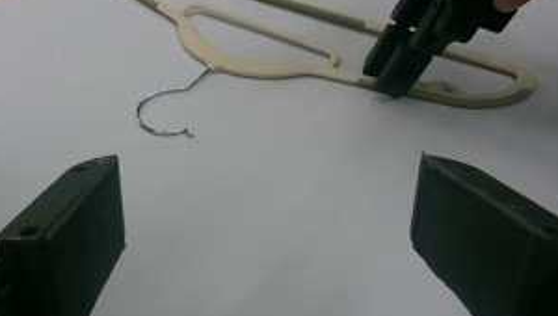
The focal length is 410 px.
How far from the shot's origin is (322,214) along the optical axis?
0.746ft

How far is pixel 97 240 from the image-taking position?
0.268 ft

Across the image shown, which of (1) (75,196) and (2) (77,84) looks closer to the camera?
(1) (75,196)

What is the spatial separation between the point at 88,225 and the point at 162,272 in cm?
12.7

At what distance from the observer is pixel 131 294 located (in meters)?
0.187

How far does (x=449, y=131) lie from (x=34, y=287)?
0.885 ft

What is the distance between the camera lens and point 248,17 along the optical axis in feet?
1.229

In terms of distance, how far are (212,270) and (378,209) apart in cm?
9.8

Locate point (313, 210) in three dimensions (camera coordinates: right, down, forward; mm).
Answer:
(18, 29, 229)

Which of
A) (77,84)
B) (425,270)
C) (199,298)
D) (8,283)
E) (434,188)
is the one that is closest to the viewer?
(8,283)

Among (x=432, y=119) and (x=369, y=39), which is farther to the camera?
(x=369, y=39)

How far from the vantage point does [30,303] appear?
0.065 meters

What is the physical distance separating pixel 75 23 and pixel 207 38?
0.128 meters

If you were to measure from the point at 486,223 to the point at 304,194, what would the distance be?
0.515ft

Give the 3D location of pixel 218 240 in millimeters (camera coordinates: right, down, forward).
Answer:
(-32, 43, 211)

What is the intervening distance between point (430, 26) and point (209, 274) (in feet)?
0.620

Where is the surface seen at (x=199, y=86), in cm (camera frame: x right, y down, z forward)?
(-6.0, -5.4, 29.9)

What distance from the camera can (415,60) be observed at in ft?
0.893

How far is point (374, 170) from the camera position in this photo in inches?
9.97

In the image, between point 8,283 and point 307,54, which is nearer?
point 8,283

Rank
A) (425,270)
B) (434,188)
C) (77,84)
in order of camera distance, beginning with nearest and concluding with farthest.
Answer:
1. (434,188)
2. (425,270)
3. (77,84)

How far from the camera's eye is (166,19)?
365 mm

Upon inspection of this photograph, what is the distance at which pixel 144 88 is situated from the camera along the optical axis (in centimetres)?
29.5
